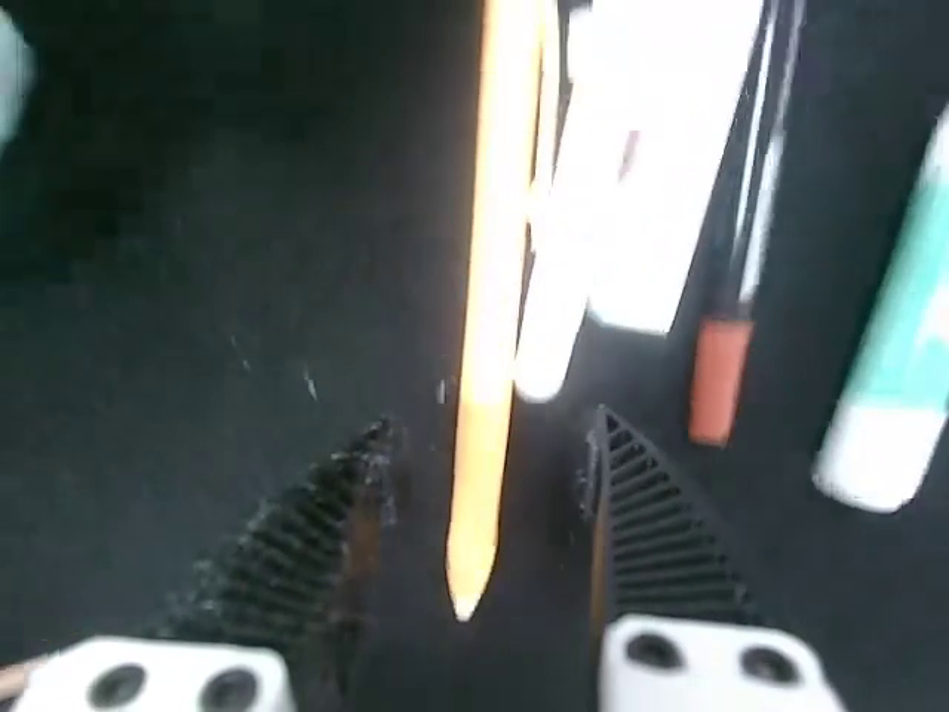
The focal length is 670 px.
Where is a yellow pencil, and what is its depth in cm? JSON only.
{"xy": [497, 224], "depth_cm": 13.0}
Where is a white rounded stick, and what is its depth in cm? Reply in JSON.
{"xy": [556, 295], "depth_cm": 13.7}
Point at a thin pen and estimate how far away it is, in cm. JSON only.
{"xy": [722, 377], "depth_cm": 14.6}
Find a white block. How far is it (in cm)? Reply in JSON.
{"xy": [668, 149], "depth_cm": 13.0}
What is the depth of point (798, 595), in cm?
17.5
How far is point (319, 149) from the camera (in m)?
0.13
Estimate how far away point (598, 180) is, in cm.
13.1
